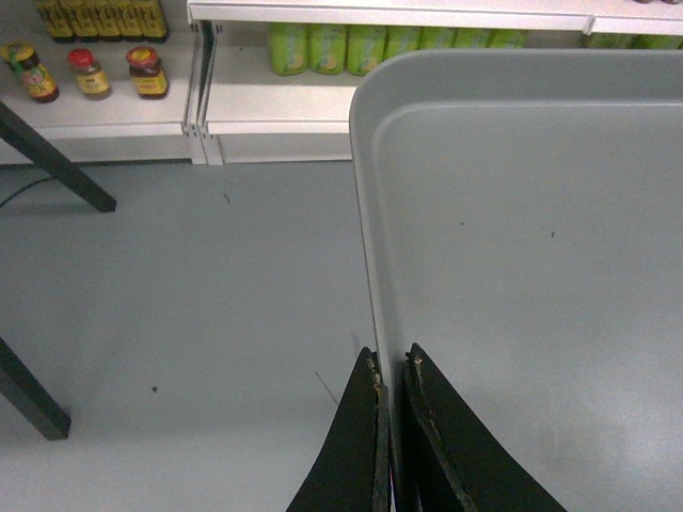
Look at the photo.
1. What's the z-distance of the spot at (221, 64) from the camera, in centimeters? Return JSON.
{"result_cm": 118.2}
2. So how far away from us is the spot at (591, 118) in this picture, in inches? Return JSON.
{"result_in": 6.1}
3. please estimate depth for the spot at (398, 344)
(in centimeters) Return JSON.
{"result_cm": 10.7}
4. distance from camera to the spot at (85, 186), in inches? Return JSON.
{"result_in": 38.6}
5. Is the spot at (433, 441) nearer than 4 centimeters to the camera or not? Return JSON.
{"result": false}
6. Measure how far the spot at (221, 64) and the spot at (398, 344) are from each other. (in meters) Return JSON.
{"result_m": 1.270}
